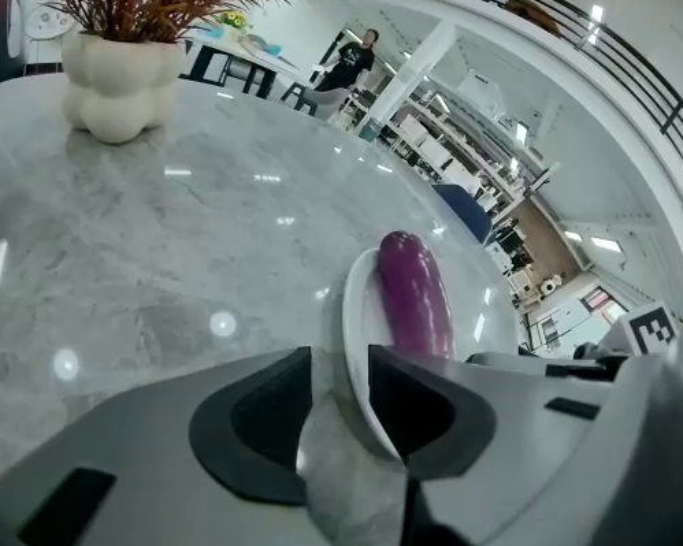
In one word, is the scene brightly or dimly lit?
Brightly
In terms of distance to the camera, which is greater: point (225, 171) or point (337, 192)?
Point (337, 192)
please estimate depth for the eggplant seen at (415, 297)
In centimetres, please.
16.2cm
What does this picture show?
A gripper's jaws reach over a shiny grey table holding a purple eggplant on a white plate and a potted plant, with a person standing in the background of a large room.
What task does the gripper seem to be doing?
It seems to be picking up an eggplant from a plate or placing it there.
